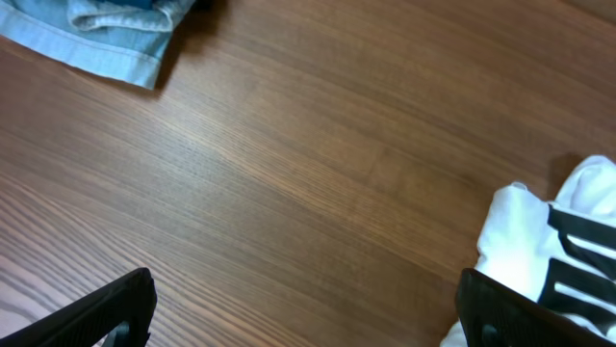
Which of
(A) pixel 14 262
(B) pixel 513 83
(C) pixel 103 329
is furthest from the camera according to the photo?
(B) pixel 513 83

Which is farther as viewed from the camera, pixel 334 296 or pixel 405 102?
pixel 405 102

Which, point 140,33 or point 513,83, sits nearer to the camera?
point 140,33

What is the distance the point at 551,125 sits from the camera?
14.53 inches

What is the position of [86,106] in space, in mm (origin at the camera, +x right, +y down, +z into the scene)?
(-251, -76, 349)

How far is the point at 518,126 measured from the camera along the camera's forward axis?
0.367 metres

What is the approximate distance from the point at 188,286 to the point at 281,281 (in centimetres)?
9.6

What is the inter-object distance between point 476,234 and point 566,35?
0.284 metres

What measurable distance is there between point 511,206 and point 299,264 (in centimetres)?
22.1

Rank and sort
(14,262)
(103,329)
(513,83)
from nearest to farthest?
(103,329) < (14,262) < (513,83)

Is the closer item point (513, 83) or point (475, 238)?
point (475, 238)

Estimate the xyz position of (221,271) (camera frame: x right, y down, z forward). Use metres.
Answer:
(-0.091, 0.101, 0.325)

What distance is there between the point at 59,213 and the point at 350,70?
0.358m

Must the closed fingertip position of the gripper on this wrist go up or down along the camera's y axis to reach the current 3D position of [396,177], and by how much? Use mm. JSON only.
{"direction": "up", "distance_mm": 30}

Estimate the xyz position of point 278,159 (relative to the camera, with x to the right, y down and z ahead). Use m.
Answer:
(-0.033, -0.016, 0.348)

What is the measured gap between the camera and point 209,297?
1.051 ft

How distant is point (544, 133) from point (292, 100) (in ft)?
0.988

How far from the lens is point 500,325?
0.075 m

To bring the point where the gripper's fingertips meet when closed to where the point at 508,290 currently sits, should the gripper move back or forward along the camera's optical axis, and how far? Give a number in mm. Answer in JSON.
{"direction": "back", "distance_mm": 19}

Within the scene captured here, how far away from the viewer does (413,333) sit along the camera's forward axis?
32.2cm

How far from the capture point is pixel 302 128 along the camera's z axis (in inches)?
14.00

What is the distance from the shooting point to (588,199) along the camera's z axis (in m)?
0.329

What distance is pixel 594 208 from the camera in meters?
0.325

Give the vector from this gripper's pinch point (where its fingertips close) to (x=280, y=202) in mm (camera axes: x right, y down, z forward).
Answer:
(-30, -3, 245)

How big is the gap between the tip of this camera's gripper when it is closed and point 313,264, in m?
0.243

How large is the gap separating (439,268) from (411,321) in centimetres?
6.3

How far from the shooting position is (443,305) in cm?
32.8
